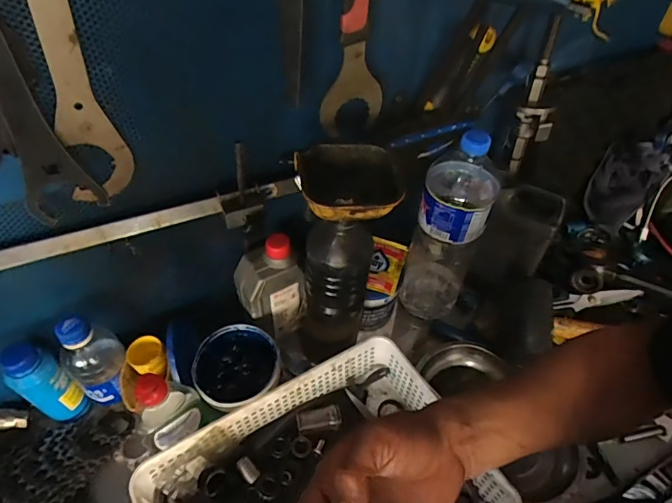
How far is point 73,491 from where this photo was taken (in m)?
0.50

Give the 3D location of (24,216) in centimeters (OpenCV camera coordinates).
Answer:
(-27.6, -3.1, 39.3)

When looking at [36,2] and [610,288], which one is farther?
[610,288]

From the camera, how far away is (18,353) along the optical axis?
458 mm

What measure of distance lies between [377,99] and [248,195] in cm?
18.2

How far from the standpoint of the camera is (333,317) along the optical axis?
0.54m

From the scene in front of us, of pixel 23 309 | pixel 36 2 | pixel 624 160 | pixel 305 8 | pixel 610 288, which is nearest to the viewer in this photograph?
pixel 36 2

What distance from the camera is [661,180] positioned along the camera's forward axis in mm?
713

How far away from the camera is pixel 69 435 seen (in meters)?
0.53

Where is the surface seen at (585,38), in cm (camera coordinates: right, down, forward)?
(33.7, -28.9, 60.0)

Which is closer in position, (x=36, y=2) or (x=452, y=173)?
(x=36, y=2)

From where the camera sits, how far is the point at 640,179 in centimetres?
72.0

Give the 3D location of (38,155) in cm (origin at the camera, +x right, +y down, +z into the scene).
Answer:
(-24.0, -7.7, 35.9)

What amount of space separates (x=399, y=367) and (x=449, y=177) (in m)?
0.25

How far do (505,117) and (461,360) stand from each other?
37.8cm

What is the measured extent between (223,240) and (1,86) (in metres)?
0.25

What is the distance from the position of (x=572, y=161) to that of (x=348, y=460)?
0.64 m

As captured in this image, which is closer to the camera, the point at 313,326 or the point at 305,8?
the point at 305,8

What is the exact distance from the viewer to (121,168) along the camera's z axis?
42.0cm

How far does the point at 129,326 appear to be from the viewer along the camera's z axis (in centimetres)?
56.3

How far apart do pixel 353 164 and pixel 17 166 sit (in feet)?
0.95

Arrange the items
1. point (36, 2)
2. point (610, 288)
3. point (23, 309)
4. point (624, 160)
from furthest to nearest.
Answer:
1. point (624, 160)
2. point (610, 288)
3. point (23, 309)
4. point (36, 2)

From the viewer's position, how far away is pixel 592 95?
2.178ft
